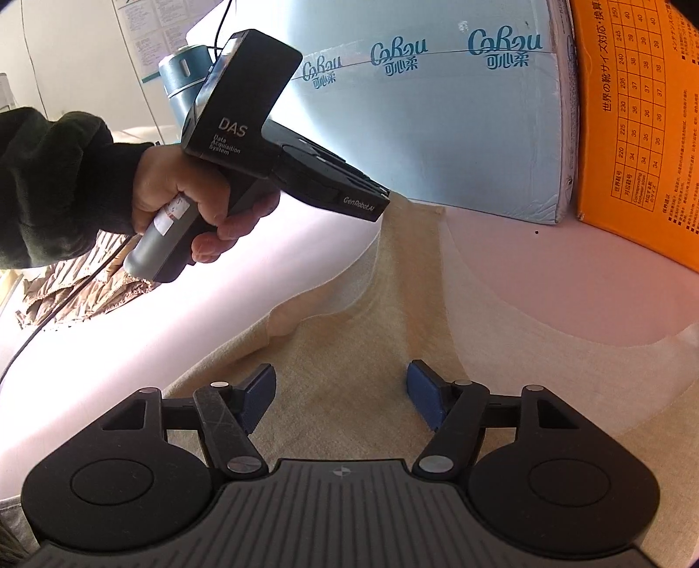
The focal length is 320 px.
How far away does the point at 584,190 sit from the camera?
19.5 cm

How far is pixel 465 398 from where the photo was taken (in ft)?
0.276

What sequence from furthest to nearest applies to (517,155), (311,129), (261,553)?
(311,129) → (517,155) → (261,553)

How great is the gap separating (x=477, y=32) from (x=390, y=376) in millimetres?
226

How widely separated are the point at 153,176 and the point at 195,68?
20.2cm

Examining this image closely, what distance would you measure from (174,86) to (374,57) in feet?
0.728

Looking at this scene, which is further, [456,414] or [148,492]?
[456,414]

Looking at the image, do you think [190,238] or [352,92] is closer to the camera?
[190,238]

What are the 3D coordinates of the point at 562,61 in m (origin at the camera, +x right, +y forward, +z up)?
(0.144, 0.133, 0.148)

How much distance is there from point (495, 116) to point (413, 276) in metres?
0.133

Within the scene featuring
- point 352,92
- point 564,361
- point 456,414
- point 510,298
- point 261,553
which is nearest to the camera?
point 261,553

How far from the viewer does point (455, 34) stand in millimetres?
163

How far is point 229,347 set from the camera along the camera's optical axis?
0.182 m

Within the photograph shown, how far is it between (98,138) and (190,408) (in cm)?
20.0

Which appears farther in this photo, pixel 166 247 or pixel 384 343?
pixel 166 247

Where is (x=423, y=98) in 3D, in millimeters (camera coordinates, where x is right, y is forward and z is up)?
(67, 218, 151)

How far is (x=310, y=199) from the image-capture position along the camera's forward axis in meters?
0.170

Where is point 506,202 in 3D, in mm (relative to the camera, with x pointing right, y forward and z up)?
(135, 232, 72)

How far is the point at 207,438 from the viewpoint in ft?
0.213

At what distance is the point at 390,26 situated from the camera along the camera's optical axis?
0.187 metres

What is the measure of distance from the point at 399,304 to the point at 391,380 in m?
0.049

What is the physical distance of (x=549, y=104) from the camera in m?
0.156

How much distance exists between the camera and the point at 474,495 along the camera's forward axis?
0.046 meters
